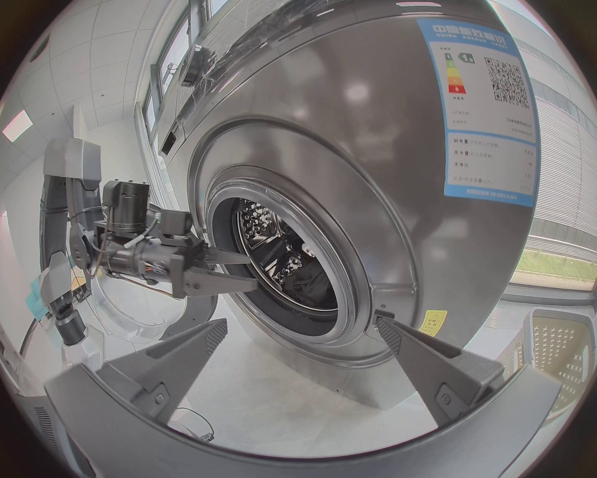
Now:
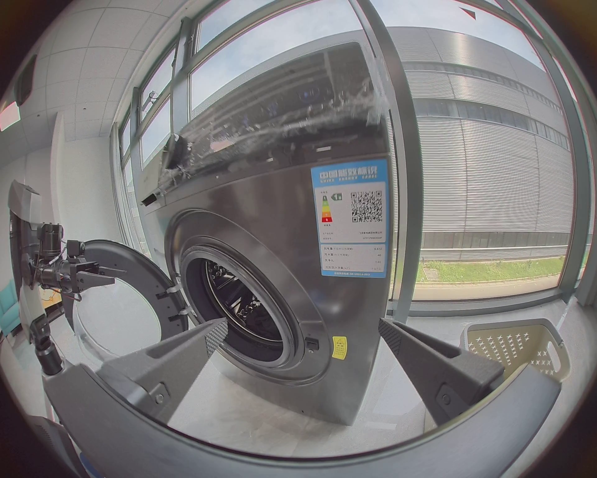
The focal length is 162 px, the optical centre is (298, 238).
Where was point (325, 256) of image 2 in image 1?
[455, 157]
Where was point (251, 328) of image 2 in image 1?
[289, 293]
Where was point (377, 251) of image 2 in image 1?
[527, 157]
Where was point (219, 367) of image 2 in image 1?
[250, 333]
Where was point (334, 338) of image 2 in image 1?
[428, 313]
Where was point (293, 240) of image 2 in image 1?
[394, 127]
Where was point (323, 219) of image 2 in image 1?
[451, 89]
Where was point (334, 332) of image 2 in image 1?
[431, 303]
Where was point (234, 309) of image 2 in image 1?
[269, 272]
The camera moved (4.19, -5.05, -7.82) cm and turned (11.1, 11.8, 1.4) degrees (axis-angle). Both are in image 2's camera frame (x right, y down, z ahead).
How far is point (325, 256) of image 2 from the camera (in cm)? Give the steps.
In image 1: (455, 157)
Lens distortion: too large to triangulate
Estimated depth ≈ 16.3 cm
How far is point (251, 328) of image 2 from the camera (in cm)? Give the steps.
In image 1: (289, 293)
Lens distortion: too large to triangulate
Estimated depth ≈ 43.5 cm
